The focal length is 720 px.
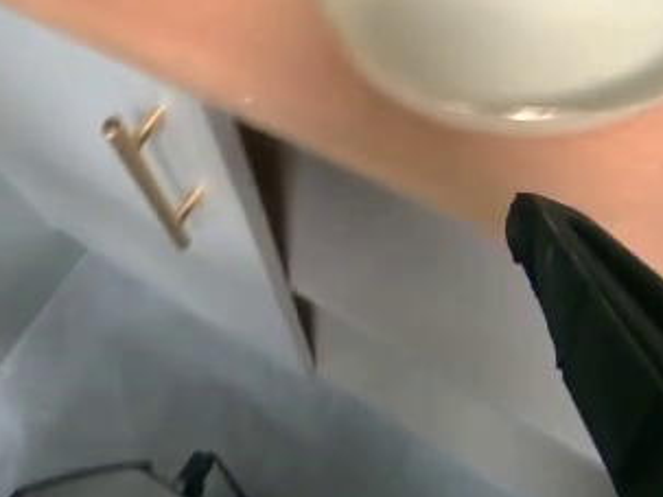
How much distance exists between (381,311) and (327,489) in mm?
470

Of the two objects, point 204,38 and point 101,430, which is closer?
point 204,38

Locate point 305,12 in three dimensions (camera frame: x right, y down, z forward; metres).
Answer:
(-0.011, -0.095, 0.286)

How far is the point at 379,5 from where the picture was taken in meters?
0.271

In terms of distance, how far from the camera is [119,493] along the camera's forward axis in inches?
29.26

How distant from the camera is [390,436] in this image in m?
0.957

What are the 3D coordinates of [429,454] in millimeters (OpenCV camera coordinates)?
(117, 256, 943)

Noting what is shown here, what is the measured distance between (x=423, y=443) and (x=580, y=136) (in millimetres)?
748

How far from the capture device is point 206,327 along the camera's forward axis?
40.25 inches

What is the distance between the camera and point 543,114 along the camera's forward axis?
234 mm

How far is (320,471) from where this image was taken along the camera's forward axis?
0.950 m

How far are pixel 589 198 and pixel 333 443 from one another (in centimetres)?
76.5

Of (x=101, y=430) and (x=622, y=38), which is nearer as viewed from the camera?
(x=622, y=38)

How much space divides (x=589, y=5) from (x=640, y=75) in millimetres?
39

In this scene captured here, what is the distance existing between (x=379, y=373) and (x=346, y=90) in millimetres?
614

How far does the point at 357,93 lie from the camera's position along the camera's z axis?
271 mm

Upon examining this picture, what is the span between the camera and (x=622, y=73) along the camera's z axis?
26.0cm

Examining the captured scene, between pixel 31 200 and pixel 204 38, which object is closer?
pixel 204 38

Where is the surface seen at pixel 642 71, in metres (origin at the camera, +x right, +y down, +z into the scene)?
(0.100, -0.059, 0.257)

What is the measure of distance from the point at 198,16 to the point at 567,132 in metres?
0.150

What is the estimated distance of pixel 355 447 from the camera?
0.956 m
